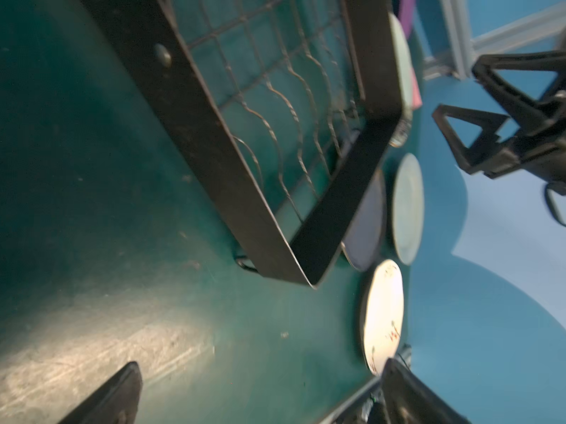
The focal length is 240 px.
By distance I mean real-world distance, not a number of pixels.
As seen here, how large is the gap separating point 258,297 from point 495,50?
0.811 meters

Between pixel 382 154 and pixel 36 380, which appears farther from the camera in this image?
pixel 382 154

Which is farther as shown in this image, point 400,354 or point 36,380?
point 400,354

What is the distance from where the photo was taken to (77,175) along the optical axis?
0.123 meters

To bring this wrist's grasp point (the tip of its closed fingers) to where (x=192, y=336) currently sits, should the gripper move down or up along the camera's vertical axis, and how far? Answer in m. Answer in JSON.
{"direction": "down", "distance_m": 0.032}

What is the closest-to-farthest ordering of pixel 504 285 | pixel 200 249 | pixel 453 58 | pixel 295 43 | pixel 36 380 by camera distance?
pixel 36 380 → pixel 200 249 → pixel 295 43 → pixel 504 285 → pixel 453 58

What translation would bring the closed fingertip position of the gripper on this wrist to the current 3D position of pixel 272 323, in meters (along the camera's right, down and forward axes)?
(-0.002, 0.051, 0.154)

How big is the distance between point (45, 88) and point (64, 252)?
79 millimetres

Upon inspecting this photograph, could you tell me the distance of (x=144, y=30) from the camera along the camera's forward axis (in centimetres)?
10.4

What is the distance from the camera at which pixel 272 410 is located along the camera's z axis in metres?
0.242

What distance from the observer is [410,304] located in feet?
2.225

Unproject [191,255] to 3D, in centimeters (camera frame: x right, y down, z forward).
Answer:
(-7.0, 3.2, 17.3)

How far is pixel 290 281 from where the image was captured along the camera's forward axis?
176 millimetres

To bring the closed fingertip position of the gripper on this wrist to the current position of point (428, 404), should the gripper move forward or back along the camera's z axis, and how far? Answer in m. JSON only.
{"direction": "back", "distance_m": 0.018}

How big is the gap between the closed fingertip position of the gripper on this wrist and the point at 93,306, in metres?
0.109

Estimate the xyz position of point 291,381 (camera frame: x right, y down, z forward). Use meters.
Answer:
(0.010, 0.186, 0.265)

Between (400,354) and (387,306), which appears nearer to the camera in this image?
(387,306)

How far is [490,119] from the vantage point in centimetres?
30.0

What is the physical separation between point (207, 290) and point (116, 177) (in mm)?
100

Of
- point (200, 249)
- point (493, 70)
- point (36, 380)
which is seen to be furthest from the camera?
point (493, 70)

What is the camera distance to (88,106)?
0.129 meters

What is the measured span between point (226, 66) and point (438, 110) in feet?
0.849

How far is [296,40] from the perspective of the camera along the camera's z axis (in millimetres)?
271

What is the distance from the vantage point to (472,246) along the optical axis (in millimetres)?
628

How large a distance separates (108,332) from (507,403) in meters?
0.810

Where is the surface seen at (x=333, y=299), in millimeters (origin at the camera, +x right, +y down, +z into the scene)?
(70, 118, 335)

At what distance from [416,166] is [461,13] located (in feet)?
0.898
